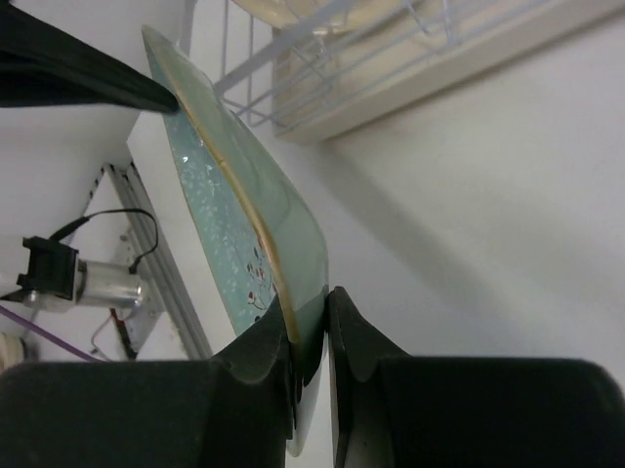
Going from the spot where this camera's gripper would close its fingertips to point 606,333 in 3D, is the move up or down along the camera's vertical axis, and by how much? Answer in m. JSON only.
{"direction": "down", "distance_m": 0.031}

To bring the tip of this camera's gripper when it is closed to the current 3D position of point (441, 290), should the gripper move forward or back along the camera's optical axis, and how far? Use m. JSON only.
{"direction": "forward", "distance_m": 0.130}

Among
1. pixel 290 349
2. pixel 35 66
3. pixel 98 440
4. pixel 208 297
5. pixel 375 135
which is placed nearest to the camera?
pixel 98 440

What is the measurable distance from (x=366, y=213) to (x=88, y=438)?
1.027ft

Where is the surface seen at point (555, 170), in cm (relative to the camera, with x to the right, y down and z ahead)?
(15.4, -4.3, 24.6)

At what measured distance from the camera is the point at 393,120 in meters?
0.336

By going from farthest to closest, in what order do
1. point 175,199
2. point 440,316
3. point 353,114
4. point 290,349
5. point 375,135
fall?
point 175,199 → point 375,135 → point 353,114 → point 440,316 → point 290,349

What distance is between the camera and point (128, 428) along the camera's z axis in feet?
0.099

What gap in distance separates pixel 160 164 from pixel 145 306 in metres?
0.232

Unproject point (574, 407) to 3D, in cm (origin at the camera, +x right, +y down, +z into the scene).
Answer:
(2.1, 1.4, 3.1)

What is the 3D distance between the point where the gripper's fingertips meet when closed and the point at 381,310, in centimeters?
17.1

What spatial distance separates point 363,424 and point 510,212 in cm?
24.4

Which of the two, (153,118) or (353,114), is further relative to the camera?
(153,118)

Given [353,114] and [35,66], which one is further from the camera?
[353,114]

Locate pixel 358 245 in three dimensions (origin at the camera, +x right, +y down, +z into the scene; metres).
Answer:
(0.036, 0.008, 0.334)

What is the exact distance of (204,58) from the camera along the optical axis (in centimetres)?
61.1

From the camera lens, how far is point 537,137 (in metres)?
0.256

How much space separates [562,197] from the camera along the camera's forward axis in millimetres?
240

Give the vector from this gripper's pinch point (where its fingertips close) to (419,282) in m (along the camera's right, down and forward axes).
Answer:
(0.079, 0.011, 0.142)

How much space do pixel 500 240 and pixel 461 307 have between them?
53 mm

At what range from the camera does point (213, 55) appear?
1.950ft

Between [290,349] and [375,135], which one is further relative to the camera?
[375,135]

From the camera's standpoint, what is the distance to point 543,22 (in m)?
0.231

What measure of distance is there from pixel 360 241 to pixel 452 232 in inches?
3.19

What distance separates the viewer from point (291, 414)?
101mm

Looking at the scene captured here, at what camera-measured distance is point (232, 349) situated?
8.5 cm

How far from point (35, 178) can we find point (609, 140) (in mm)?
902
